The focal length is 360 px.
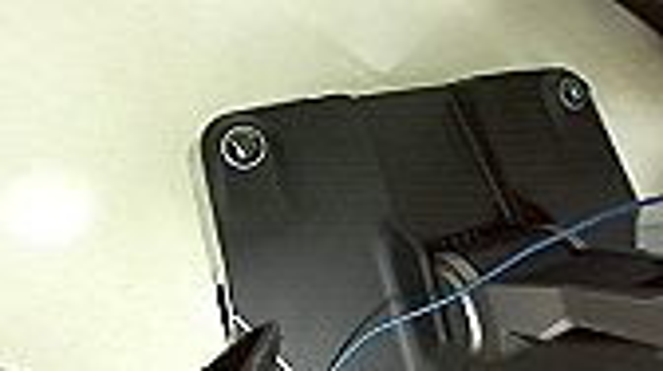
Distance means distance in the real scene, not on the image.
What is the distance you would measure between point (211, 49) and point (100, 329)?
583 millimetres

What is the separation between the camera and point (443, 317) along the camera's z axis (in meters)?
0.389

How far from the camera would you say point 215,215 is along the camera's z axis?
1.367 ft

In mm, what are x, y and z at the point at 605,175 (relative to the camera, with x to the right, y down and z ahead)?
(428, -16, 558)

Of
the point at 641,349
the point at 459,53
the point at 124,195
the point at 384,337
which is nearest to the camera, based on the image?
the point at 641,349

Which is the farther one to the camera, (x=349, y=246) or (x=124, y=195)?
(x=124, y=195)

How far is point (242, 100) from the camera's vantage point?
764mm

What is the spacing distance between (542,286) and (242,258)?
0.301 m

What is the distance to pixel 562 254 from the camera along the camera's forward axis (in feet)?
1.226

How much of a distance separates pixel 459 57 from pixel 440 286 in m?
0.719

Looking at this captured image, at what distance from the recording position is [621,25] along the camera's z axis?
3.491 feet

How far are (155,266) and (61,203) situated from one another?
0.666 feet

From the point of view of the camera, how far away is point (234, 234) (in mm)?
414

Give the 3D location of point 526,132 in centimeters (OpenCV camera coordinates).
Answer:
(29.8, -8.2, 54.6)

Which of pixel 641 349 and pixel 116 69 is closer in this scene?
pixel 641 349

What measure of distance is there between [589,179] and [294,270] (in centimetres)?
47.4

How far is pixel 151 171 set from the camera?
69.5 centimetres

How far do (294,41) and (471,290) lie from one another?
2.197 feet

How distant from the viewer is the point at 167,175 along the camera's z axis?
70.1 cm

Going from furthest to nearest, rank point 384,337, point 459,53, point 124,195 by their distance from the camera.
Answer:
point 459,53, point 124,195, point 384,337

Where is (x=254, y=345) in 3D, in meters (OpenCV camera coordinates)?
(-0.024, 0.050, 0.111)

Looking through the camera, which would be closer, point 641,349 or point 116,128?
point 641,349

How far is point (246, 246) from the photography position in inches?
16.31
